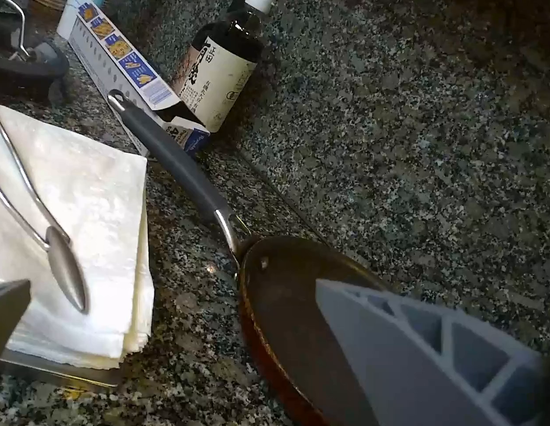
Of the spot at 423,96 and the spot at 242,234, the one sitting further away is the spot at 423,96.
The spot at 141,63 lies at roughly 18.0 in from the camera.
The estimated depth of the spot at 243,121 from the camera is 23.7 in.
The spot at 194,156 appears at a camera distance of 20.6 in.
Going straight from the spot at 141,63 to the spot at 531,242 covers 16.9 in.
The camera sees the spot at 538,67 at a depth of 15.5 in.
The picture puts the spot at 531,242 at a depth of 15.9 in.
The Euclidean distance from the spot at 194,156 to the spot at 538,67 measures 14.5 in.
